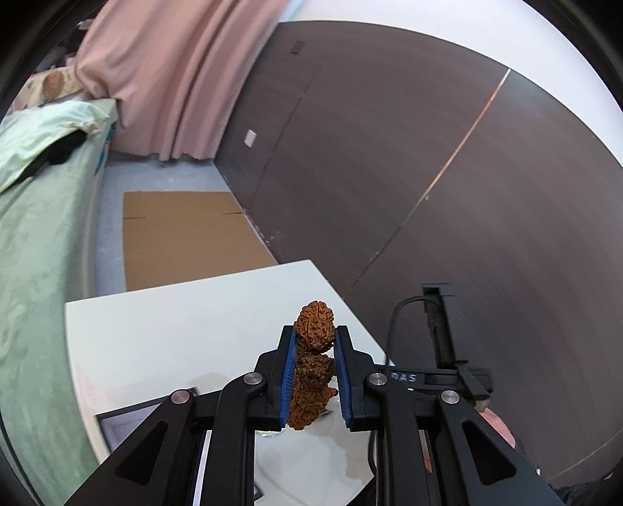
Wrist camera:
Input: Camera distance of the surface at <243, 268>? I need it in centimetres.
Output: 100.1 centimetres
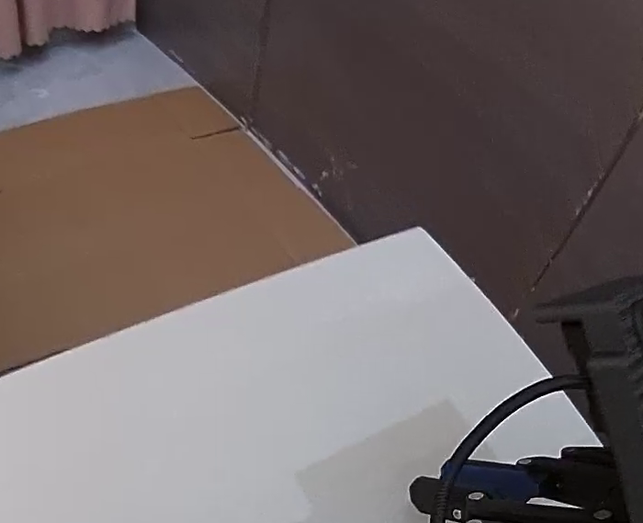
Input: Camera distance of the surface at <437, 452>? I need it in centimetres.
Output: 30.3 centimetres
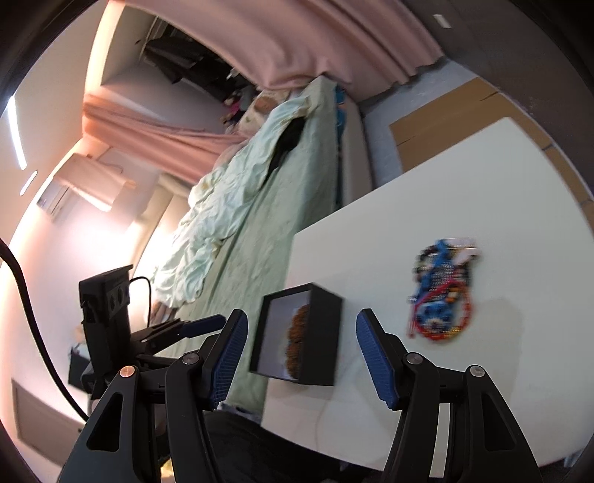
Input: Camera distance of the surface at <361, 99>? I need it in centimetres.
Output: 130.5 centimetres
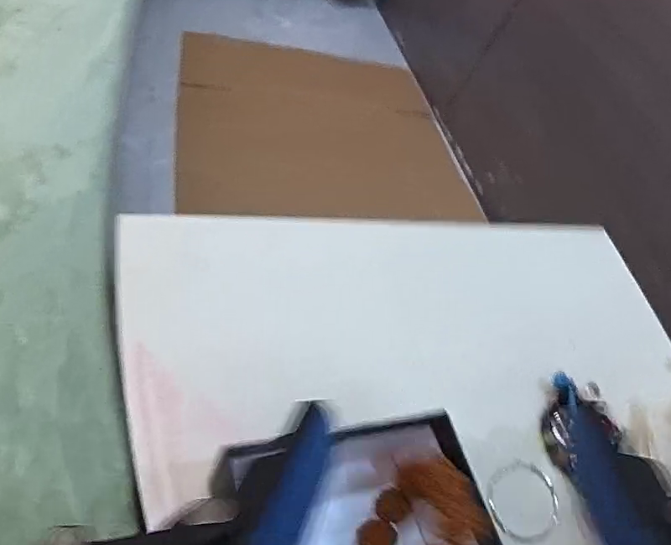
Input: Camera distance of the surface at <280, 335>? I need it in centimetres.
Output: 27.3 centimetres
